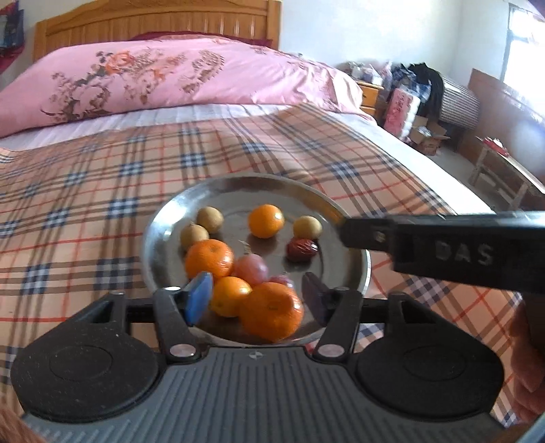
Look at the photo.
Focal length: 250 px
Straight-line distance, the red date seen at (x=301, y=249) to the spot at (x=44, y=222)?
A) 32.2 cm
B) 21.2 cm
=> A
How far from the camera would you say the spot at (x=193, y=151) is?
A) 39.2 cm
B) 57.4 cm
C) 84.1 cm
D) 123.1 cm
=> A
Could you check which is nearer to the camera, the spot at (x=220, y=51) or the round steel plate seen at (x=160, y=239)?
A) the spot at (x=220, y=51)
B) the round steel plate seen at (x=160, y=239)
=> B
How far is the red date seen at (x=301, y=249) from where the picture was taken?
A) 7.5 cm
B) 23.8 cm
C) 13.3 cm
=> B
Need depth of the spot at (x=135, y=26) from the camera.
A) 126.3 cm
B) 65.3 cm
=> A
What is the depth value of the spot at (x=44, y=222)?
A) 24.2 cm
B) 12.3 cm
=> A
